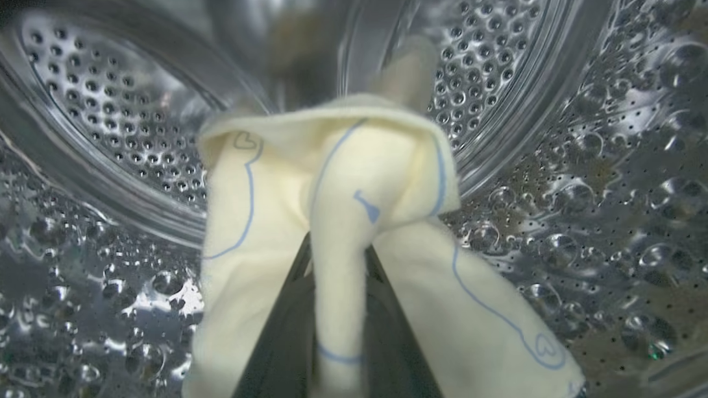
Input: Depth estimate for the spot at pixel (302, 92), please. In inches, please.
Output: The depth is 10.4 in.
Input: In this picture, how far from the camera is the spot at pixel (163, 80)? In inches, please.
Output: About 9.9 in from the camera.
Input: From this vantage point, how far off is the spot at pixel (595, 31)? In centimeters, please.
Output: Looks like 24.7 cm.
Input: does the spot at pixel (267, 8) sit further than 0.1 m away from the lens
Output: yes
